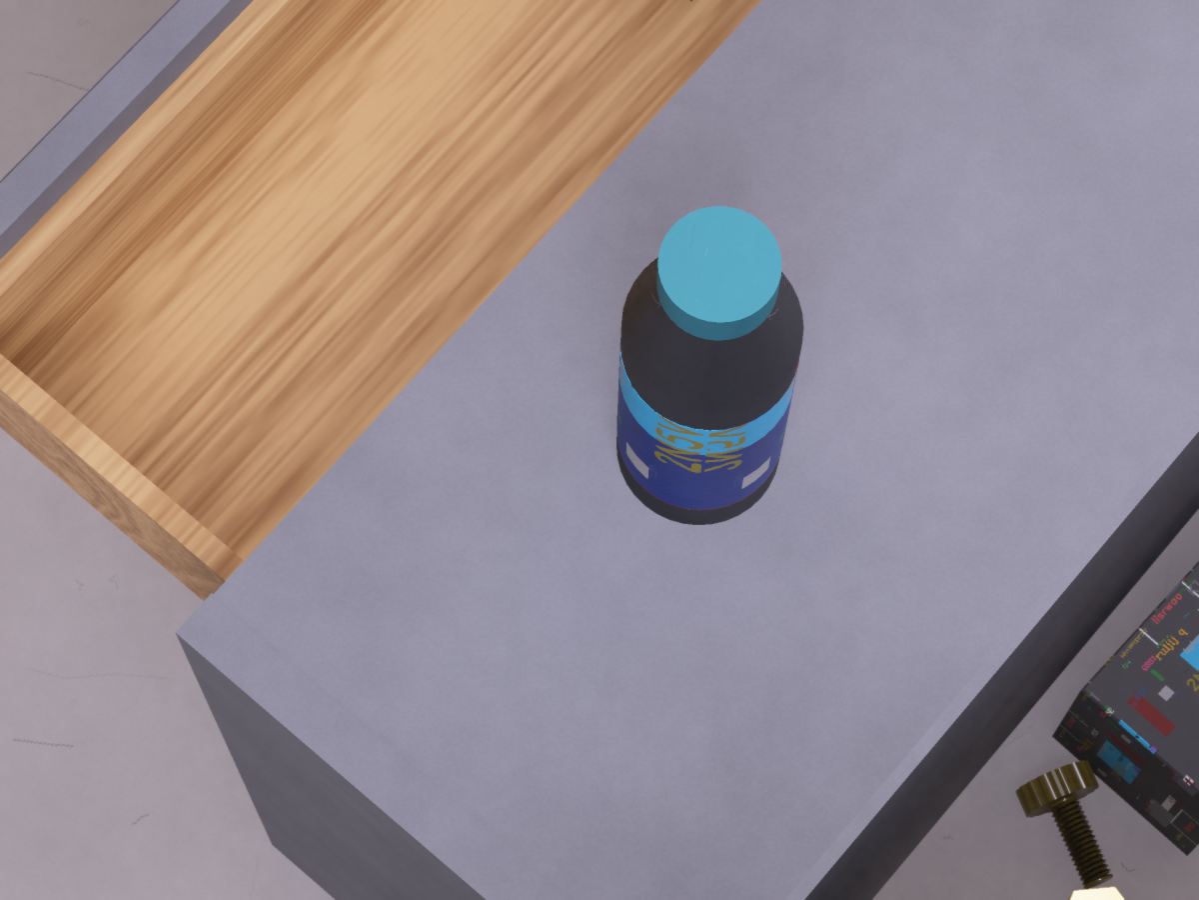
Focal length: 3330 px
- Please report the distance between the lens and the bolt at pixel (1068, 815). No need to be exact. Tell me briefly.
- 121 cm.
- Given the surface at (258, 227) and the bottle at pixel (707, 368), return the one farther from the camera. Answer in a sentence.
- It's the surface at (258, 227).
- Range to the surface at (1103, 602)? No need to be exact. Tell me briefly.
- Approximately 115 cm.
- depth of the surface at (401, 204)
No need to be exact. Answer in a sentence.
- Its depth is about 107 cm.
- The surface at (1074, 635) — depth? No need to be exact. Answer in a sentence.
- I'd say 114 cm.
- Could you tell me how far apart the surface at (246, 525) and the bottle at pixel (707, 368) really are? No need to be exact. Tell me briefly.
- Close to 25 cm.
